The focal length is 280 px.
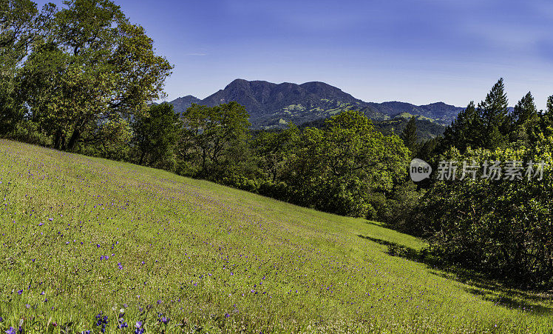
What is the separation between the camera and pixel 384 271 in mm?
11482

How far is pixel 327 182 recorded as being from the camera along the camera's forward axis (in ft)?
122

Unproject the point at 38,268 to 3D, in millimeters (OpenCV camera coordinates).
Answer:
(-3603, 1537, 4204)

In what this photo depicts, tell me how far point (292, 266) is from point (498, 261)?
50.4 ft

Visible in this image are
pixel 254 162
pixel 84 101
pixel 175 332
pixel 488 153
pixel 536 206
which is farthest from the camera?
pixel 254 162

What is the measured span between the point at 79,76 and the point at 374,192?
44603 mm

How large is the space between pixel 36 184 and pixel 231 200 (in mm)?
15950

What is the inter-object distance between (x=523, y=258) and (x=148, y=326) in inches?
804

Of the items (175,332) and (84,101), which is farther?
(84,101)

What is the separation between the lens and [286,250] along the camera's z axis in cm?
1059

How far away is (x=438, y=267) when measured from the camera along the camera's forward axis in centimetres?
1633

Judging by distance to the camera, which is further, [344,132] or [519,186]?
[344,132]

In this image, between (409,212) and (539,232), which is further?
(409,212)

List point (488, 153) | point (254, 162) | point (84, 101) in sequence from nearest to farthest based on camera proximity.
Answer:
point (488, 153) → point (84, 101) → point (254, 162)

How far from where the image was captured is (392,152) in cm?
3678

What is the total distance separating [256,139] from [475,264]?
54.3 m

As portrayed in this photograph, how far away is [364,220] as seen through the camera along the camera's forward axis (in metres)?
37.1

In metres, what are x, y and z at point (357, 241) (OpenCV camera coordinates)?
(5.37, 4.91, 18.32)

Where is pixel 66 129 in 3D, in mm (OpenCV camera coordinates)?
(-22048, -3956, 29298)

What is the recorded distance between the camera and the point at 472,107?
247 feet

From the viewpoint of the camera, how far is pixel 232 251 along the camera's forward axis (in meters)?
8.46

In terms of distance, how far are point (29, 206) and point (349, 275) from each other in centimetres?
916

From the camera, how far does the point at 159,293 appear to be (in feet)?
14.6
